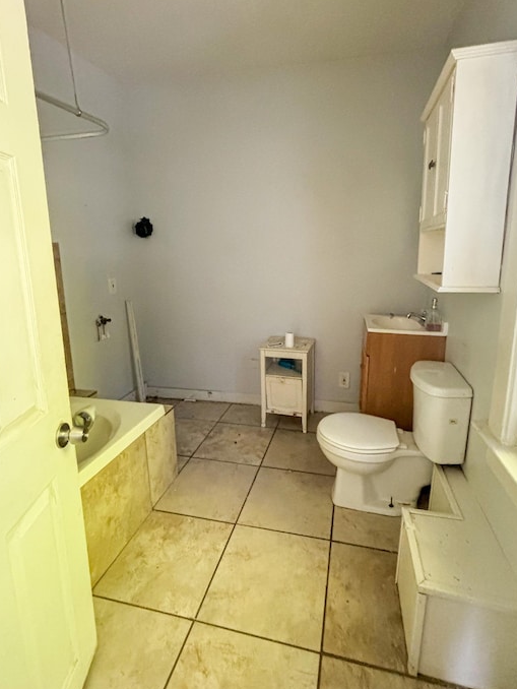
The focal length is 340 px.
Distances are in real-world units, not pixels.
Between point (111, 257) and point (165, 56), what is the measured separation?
1419 millimetres

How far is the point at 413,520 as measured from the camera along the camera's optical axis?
4.31 ft

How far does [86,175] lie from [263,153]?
4.09ft

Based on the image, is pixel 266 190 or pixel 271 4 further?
pixel 266 190

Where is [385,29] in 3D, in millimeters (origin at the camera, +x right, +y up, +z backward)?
(737, 1831, -1817)

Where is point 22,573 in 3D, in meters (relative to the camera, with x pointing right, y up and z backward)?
(-0.52, -0.50, -0.83)

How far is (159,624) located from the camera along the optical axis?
53.5 inches

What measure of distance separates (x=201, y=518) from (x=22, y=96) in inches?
71.0

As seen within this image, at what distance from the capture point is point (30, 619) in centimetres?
87

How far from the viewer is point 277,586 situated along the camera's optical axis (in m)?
1.47

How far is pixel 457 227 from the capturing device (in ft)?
4.10

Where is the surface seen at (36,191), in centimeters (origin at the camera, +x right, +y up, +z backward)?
(-54, 38, -82)

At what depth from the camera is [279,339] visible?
270 centimetres

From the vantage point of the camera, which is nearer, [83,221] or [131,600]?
[131,600]

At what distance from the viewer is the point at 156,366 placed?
316cm

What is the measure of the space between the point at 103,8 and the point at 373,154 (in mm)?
1777

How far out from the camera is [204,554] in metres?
1.62

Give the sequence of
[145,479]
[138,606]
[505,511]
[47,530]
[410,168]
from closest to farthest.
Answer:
[47,530] → [505,511] → [138,606] → [145,479] → [410,168]

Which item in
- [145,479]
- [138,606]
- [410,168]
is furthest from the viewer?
[410,168]

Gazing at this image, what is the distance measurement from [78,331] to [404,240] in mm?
2357

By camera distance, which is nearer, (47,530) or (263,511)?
(47,530)

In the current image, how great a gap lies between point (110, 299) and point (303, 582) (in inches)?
87.3

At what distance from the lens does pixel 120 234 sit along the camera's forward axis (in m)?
2.69
